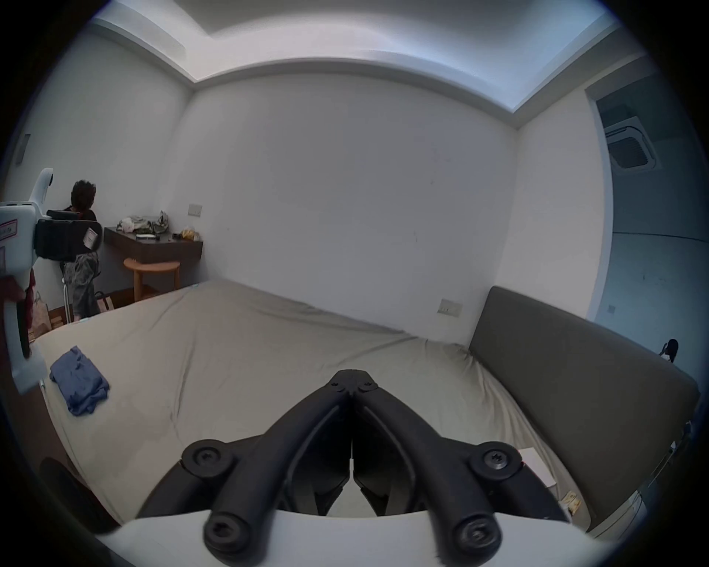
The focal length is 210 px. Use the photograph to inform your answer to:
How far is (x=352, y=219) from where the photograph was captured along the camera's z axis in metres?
1.334

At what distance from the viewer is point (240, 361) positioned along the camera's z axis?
2.187 feet

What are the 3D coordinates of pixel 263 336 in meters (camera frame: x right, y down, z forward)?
(-0.422, 0.243, 0.896)

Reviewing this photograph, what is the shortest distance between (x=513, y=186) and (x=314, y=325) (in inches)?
68.54

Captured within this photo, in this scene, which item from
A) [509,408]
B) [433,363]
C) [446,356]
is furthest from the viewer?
[446,356]

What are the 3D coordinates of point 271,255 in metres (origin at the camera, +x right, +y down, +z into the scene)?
(-0.591, -0.199, 1.415)

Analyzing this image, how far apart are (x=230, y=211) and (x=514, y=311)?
2.058 meters

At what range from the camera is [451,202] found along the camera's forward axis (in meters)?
1.259

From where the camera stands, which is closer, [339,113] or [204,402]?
[204,402]

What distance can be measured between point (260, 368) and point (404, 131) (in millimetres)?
1627

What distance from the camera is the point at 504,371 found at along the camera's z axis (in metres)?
0.896

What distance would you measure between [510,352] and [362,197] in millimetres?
1307

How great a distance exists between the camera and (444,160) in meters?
1.210

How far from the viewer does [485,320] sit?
1.253 meters

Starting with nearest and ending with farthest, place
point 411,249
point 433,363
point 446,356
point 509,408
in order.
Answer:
point 509,408 → point 433,363 → point 446,356 → point 411,249

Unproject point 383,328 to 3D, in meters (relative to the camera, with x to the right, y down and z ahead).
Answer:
(0.193, 0.305, 1.391)

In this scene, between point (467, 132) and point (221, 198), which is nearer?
point (467, 132)

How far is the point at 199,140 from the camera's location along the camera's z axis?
127.9cm

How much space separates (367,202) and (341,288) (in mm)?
602

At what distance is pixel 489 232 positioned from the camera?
1265mm

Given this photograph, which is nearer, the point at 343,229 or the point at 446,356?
the point at 446,356

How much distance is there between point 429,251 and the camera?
4.362 ft

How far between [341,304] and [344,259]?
310 millimetres
